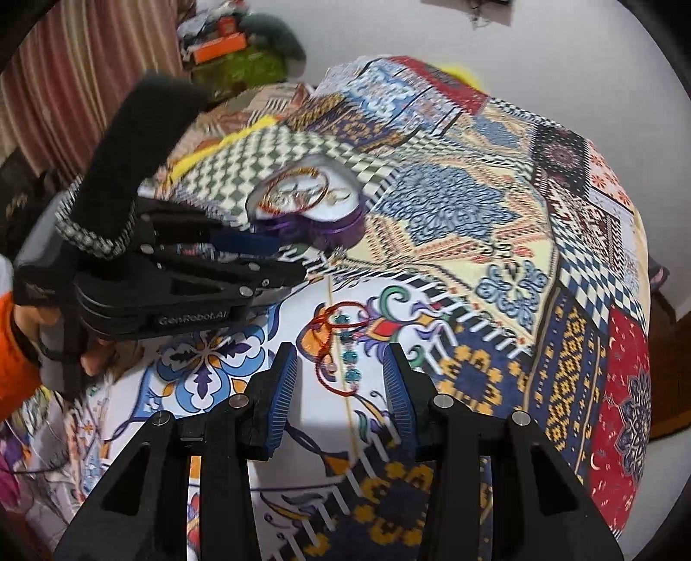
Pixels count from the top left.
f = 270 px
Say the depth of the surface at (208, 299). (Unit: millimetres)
109 millimetres

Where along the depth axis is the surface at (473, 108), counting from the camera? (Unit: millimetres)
451 millimetres

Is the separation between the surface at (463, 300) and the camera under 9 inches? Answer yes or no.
Yes

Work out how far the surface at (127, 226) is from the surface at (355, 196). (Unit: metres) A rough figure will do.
0.17 metres

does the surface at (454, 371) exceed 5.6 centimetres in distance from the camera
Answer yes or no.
Yes

